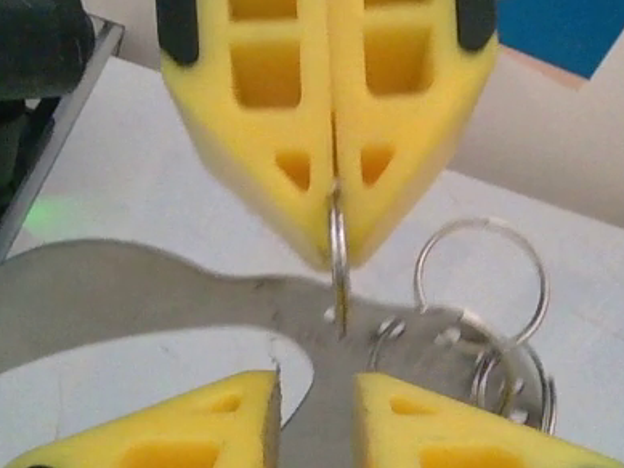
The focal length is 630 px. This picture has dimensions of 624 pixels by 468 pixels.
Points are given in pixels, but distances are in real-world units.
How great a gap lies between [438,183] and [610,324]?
202mm

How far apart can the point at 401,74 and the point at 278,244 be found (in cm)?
35.6

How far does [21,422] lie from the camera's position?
0.922 feet

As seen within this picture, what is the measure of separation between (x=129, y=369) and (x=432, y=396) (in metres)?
0.266

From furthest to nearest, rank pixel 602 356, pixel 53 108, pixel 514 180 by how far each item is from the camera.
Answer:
1. pixel 514 180
2. pixel 602 356
3. pixel 53 108

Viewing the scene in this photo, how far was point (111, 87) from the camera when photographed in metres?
0.528

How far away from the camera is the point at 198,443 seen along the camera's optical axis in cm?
7.4

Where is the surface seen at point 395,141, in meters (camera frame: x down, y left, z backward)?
(-0.014, -0.012, -0.093)

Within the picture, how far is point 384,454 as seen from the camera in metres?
0.070

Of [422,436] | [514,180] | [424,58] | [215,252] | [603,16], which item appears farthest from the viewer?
[514,180]

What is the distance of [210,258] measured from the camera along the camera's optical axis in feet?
1.351

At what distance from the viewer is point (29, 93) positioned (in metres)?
0.299

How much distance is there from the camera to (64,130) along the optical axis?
0.452 metres

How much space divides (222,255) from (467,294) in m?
0.201

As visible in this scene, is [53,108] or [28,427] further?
[53,108]

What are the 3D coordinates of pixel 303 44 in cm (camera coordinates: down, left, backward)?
(-2.8, 0.1, -9.1)

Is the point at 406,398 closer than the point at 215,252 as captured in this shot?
Yes

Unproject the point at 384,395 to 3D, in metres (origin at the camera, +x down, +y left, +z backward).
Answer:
(0.021, -0.009, -0.084)

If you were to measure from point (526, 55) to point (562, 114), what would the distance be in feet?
0.301

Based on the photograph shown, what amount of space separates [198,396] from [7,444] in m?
0.230

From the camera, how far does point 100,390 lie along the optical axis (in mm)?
308

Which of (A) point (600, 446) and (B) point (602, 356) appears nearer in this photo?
(A) point (600, 446)

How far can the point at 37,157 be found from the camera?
0.414 metres
